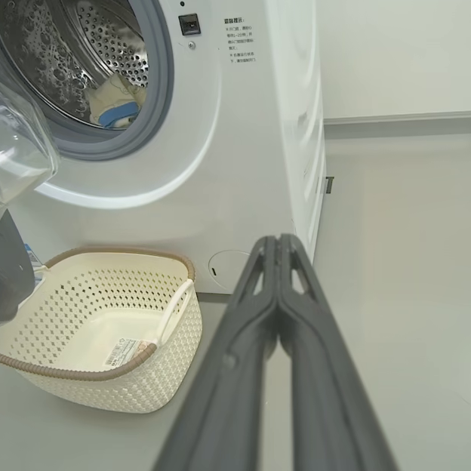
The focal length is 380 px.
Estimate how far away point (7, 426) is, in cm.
54.2
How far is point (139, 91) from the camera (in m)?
0.655
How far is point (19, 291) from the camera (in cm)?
31.6
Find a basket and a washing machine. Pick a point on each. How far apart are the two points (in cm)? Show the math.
Basket: pixel (98, 340), depth: about 65.1 cm
Washing machine: pixel (78, 62), depth: about 67.4 cm
Offset in the image plane: about 49.6 cm
Depth offset = 67.4 - 65.1 = 2.3 cm
Straight-line distance = sqrt(offset in the image plane^2 + depth offset^2) = sqrt(49.6^2 + 2.3^2) = 49.7 cm
